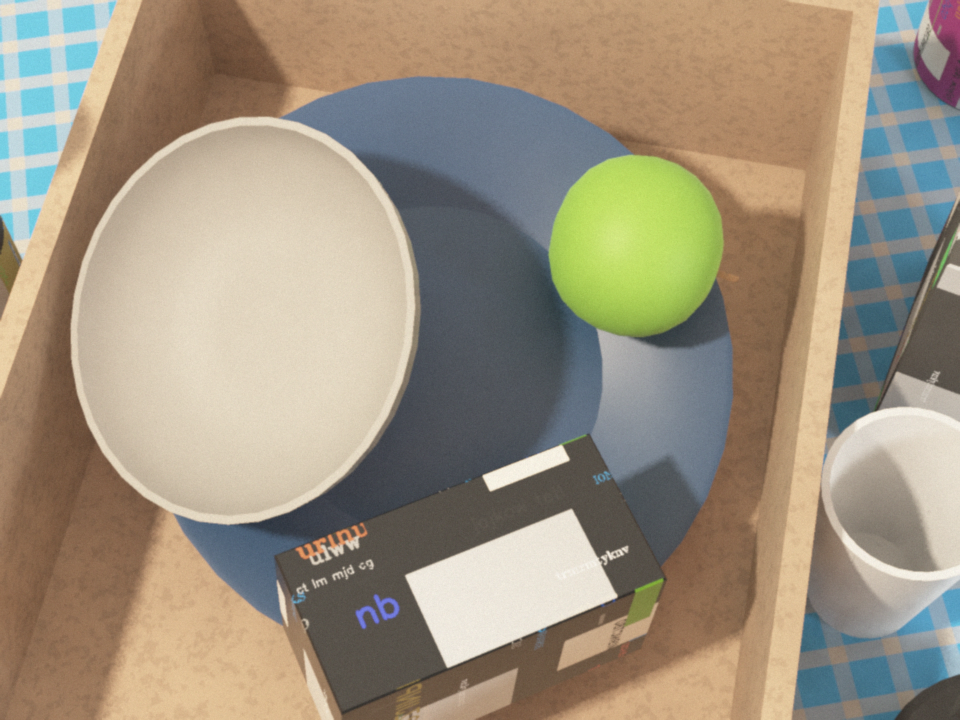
- In three-dimensional space, how far apart are the spot at pixel (734, 654) and the box at (472, 593)? Use millimetres. Return JSON.
- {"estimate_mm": 154}
- Can you tell me whether the box at (472, 593) or the spot at pixel (734, 654) is closer to the camera? Return JSON.
- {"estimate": "box at (472, 593)"}
- what depth is the cup at (889, 518) at
Use millimetres. Return JSON.
- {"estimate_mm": 707}
- What depth would a depth sensor at the camera report for the bowl at (244, 320)? Use millimetres. Return JSON.
- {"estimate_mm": 665}
- What is the distance between the camera and the spot at pixel (288, 679)? Use millimetres. Return JSON.
- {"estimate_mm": 697}
- Let me know the depth of the spot at pixel (258, 719). Use millimetres. Return JSON.
- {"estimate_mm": 689}
